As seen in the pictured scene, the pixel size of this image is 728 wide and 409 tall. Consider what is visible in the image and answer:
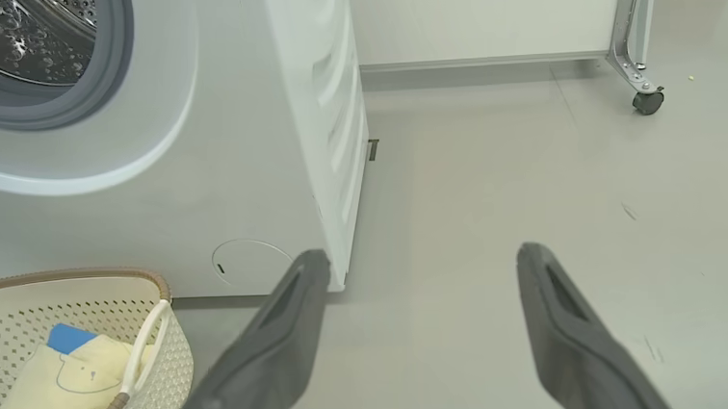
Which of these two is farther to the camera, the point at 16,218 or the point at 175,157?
the point at 16,218

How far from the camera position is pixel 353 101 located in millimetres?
811

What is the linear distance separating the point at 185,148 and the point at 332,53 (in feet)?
0.794

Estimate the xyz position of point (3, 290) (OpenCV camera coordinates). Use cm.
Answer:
(-42.5, 10.2, 61.3)

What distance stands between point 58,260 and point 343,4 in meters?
0.526

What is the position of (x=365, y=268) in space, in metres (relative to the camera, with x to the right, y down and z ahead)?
(0.003, 0.097, 0.723)

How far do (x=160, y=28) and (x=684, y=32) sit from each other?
4.467 ft

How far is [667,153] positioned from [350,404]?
2.346ft

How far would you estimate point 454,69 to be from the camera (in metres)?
1.201

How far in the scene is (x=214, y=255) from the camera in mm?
629

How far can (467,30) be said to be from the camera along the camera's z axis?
1.027 meters

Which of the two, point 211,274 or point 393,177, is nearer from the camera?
point 211,274

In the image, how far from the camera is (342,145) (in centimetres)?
70.3

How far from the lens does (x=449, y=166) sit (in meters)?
0.893

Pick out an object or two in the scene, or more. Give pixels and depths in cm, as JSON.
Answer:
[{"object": "basket", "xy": [32, 284], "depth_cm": 61.2}, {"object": "castor leg", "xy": [644, 100], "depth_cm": 92.1}]

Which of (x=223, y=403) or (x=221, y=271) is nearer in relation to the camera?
(x=223, y=403)

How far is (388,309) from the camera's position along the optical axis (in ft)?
2.157

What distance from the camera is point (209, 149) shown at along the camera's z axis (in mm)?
521
